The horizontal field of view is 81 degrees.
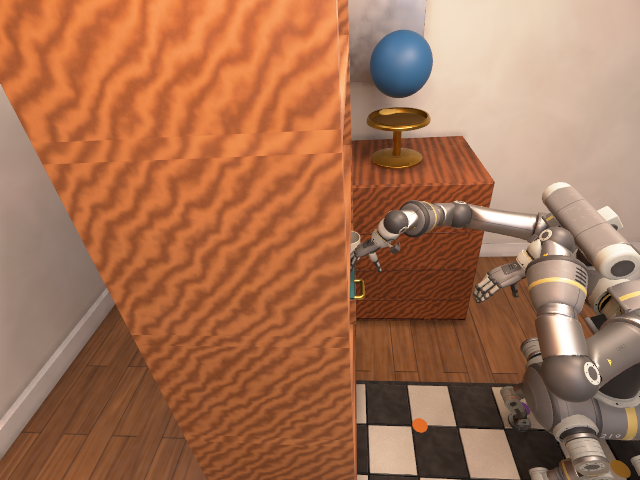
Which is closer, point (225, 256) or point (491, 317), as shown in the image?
point (225, 256)

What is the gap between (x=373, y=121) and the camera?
189.7cm

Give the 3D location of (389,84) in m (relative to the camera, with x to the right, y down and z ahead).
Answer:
(0.325, -0.726, 1.750)

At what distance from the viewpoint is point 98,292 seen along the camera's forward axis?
2.577m

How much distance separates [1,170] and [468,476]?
8.650 ft

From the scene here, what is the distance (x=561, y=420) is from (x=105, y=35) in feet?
5.228

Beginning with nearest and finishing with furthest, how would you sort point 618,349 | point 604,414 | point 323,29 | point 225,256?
point 323,29
point 225,256
point 618,349
point 604,414

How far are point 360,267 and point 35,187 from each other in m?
1.869

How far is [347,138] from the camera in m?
1.526

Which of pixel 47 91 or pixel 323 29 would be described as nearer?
pixel 323 29

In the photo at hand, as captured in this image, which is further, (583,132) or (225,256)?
(583,132)

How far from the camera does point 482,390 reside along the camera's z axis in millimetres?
1907

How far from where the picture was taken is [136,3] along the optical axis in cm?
42.3

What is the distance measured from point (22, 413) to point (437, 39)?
2.960 m

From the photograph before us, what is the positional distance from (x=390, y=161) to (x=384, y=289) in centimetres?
74.1

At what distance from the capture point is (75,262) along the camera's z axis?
7.780 feet

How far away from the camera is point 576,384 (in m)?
0.676

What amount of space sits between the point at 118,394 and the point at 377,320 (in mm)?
1543

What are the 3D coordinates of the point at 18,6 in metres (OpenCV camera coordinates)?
(-0.349, -0.270, 0.433)

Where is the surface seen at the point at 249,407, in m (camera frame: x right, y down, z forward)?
(-0.165, 0.392, 0.877)

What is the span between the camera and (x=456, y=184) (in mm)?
1799

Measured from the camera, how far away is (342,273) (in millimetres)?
626

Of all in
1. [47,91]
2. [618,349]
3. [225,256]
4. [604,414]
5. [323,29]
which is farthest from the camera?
[604,414]
